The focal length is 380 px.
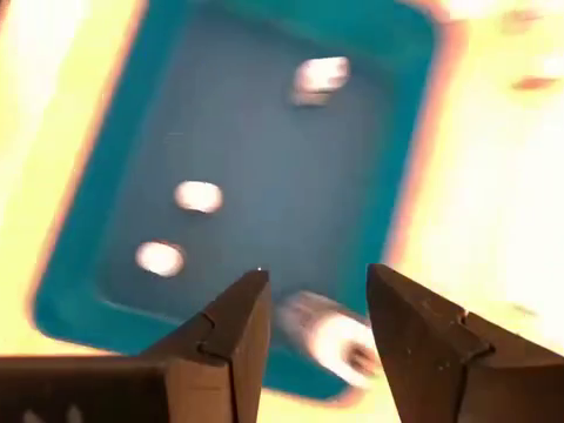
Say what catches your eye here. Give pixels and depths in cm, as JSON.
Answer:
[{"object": "whitish bottle", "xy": [329, 335], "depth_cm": 18.9}]

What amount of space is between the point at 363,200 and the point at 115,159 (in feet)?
0.587

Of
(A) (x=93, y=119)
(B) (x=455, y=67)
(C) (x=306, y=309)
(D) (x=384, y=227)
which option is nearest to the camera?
(C) (x=306, y=309)

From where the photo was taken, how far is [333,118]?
0.290 m

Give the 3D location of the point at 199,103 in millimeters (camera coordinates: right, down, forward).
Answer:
(-59, -77, 273)

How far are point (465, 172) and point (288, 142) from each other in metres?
0.147

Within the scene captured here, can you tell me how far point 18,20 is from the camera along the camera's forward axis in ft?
0.843

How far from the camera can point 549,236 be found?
31.6cm

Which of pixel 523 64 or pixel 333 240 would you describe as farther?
pixel 523 64

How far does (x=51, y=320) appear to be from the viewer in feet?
0.630

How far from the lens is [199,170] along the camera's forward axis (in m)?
0.269

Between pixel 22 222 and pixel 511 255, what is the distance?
1.185ft

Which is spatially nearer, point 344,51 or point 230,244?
point 230,244

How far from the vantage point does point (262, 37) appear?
28.5 cm

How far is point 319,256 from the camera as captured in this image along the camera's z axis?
0.916 feet

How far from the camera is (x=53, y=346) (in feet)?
0.795

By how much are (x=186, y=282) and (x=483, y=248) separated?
23.2 cm

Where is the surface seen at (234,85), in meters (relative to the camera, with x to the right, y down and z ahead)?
(-0.035, -0.092, 0.279)
